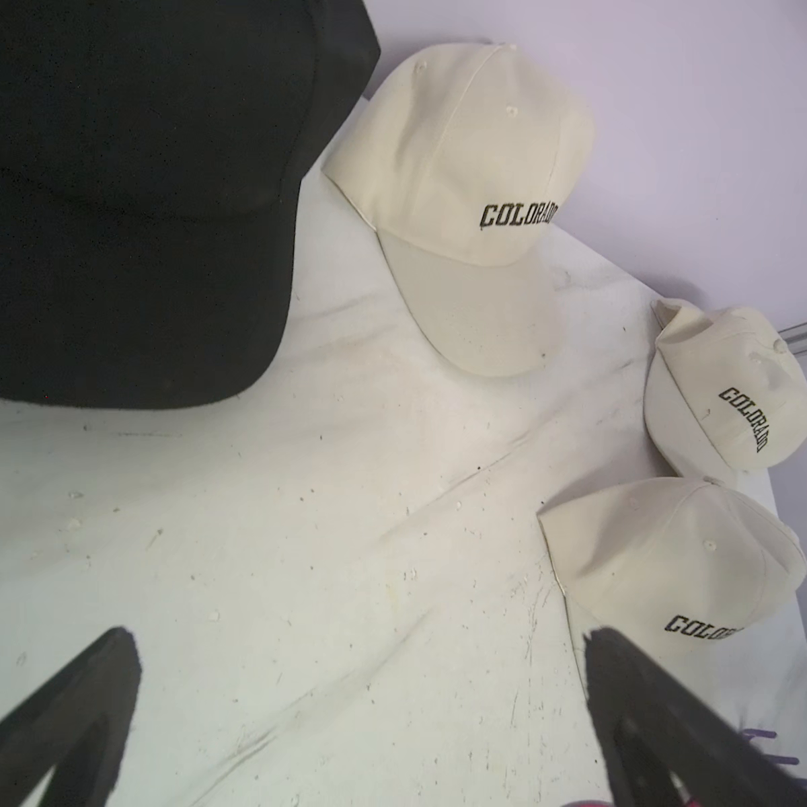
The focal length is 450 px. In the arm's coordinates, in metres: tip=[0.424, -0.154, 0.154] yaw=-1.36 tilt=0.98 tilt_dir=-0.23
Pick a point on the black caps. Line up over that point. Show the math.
Black caps: pixel (45, 210)
Spot straight below the gripper: (205, 620)
Offset right in the image ≈ -0.089 m
Offset up in the image ≈ 0.139 m
Image right, in the arm's axes = (cos(yaw), sin(yaw)) = (cos(-1.36), sin(-1.36)) = (0.209, -0.978)
Image up, in the arm's axes = (-sin(yaw), cos(yaw)) = (0.978, 0.209)
Move = offset right × image right + offset up × image up = -0.089 × (0.209, -0.978) + 0.139 × (0.978, 0.209) = (0.117, 0.116) m
Goal = tip + move = (0.424, -0.154) + (0.117, 0.116) = (0.541, -0.038) m
Length of the move = √(0.117² + 0.116²) = 0.165 m
Lined up before moving (within 0.02 m)? 0.165 ≥ 0.02, so no
